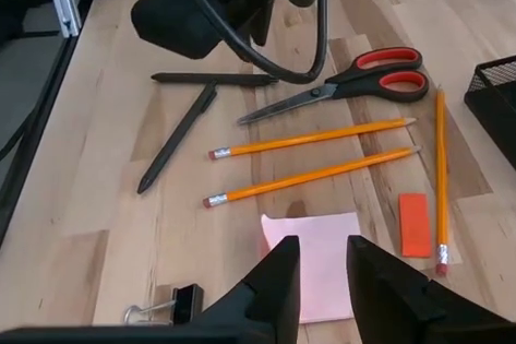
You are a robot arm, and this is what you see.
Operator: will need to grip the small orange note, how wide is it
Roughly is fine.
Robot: ~22 millimeters.
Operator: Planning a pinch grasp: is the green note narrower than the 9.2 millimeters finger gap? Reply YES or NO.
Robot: I can't tell, because I don't see any green note.
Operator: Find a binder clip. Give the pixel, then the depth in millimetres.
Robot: (175,305), 241 millimeters
